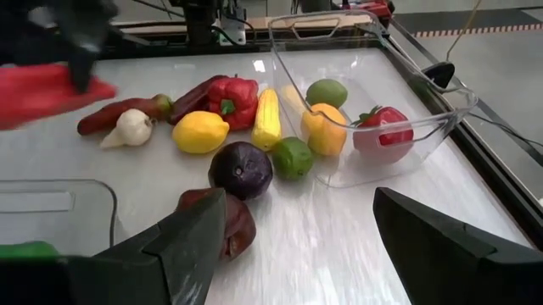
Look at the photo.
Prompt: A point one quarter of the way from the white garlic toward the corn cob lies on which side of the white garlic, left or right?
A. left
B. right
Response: B

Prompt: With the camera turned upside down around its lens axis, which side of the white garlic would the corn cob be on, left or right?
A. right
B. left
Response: B

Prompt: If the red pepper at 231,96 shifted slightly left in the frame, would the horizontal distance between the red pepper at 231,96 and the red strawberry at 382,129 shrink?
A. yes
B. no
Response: B

